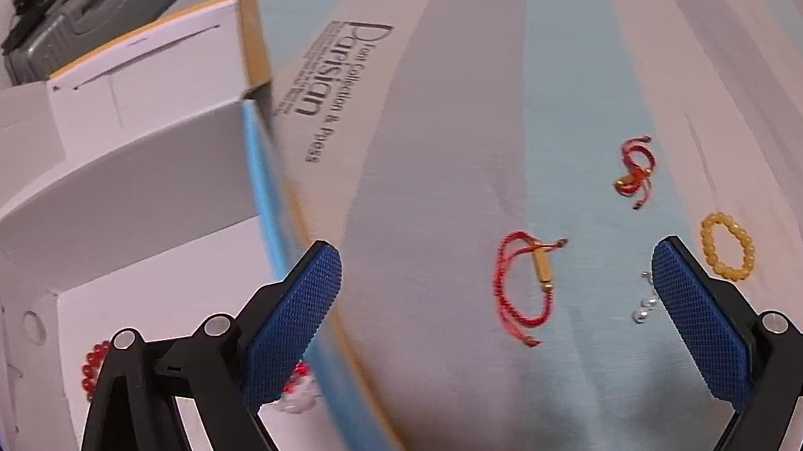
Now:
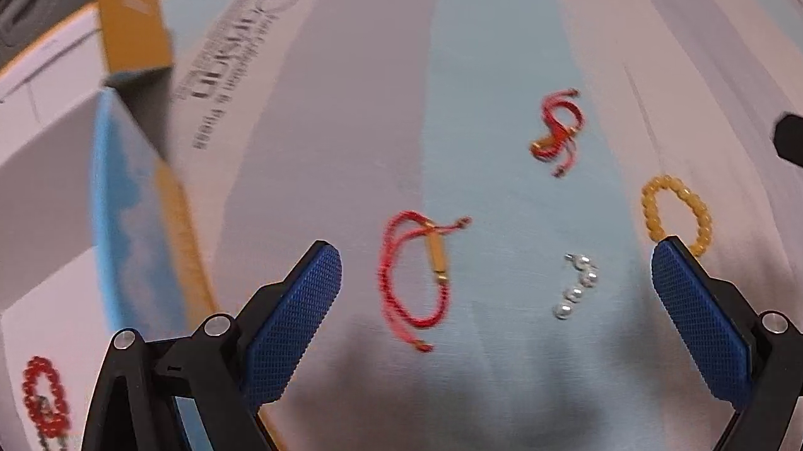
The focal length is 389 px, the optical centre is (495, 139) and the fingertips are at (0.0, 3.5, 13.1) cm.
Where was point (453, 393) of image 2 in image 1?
[552, 381]
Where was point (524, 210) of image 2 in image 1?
[610, 235]
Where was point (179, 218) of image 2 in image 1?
[299, 224]
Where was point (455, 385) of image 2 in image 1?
[554, 374]
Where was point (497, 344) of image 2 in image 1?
[588, 341]
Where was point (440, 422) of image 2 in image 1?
[540, 405]
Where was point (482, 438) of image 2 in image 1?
[572, 420]
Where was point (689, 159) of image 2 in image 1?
[739, 198]
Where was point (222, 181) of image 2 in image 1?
[339, 194]
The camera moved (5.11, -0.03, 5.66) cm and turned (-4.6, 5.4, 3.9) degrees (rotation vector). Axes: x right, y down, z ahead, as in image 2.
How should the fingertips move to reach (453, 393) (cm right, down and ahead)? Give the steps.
Match in image 1: (552, 381)
Lens distortion: too large to triangulate
Estimated depth: about 18.4 cm
Right of the camera: about -2.4 cm
Down from the camera: about 14.3 cm
Offset = (right, down, depth) - fingertips = (-2.4, 14.3, 18.4) - (0.0, 3.5, 13.1) = (-2.4, 10.8, 5.3) cm
Would closing now pinch that exact spot? no
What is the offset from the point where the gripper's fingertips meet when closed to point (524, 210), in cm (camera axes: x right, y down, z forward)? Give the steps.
Match in image 1: (610, 235)
Lens distortion: too large to triangulate
Estimated depth: about 26.3 cm
Right of the camera = (x - centre x) * depth / focal length = (524 - 495) * 26.3 / 389 = 2.0 cm
Down from the camera = (y - centre y) * depth / focal length = (210 - 139) * 26.3 / 389 = 4.8 cm
Offset = (right, down, depth) - fingertips = (2.0, 4.8, 26.3) - (0.0, 3.5, 13.1) = (2.0, 1.3, 13.2) cm
Would closing now pinch that exact spot? no
